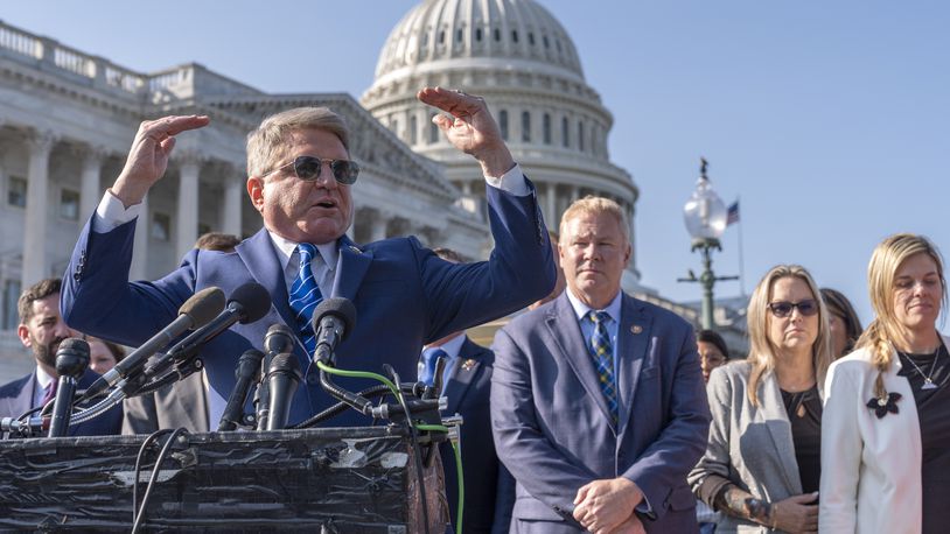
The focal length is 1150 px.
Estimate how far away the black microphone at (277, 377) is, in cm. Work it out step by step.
Edge pixels: (286, 326), (270, 430)
Real span across the view ≈ 24.4 cm
Span in the image = √((286 - 270)² + (430 - 326)²) = 105 px
Distance = focal length × real span / span in the image = 1150 × 24.4 / 105 = 267.2 cm
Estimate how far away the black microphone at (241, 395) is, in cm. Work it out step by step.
Edge pixels: (254, 349), (229, 430)
Real span across the view ≈ 19.6 cm
Span in the image = √((254 - 229)² + (430 - 349)²) = 85 px
Distance = focal length × real span / span in the image = 1150 × 19.6 / 85 = 265.2 cm
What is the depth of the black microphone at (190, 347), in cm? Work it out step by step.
Edge pixels: (157, 382), (265, 288)
Real span across the view ≈ 34.3 cm
Span in the image = √((265 - 157)² + (382 - 288)²) = 143 px
Distance = focal length × real span / span in the image = 1150 × 34.3 / 143 = 275.8 cm
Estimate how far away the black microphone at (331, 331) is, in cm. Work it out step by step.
Edge pixels: (333, 297), (333, 364)
Real span across the view ≈ 15.5 cm
Span in the image = 364 - 297 = 67 px
Distance = focal length × real span / span in the image = 1150 × 15.5 / 67 = 266.0 cm
